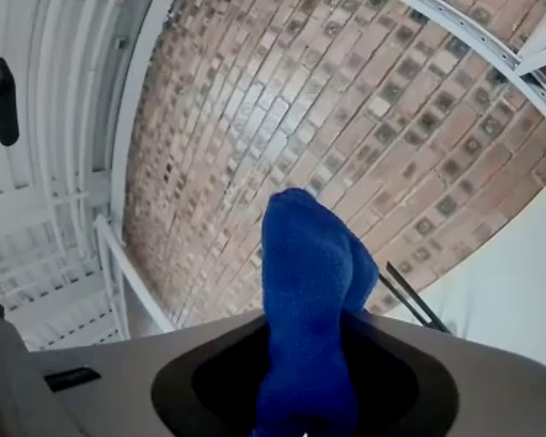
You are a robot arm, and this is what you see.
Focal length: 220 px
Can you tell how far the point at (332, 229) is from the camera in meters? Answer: Approx. 0.103 meters.
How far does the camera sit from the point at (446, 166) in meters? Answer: Approx. 0.429 meters.
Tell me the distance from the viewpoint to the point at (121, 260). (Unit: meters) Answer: Approx. 1.720 meters.
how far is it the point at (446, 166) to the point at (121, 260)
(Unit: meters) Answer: Approx. 2.189 meters.
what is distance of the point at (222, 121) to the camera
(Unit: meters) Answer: Approx. 0.821 meters.
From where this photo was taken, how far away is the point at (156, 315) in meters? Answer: Approx. 1.586 meters.
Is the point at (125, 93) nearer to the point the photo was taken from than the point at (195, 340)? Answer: No.
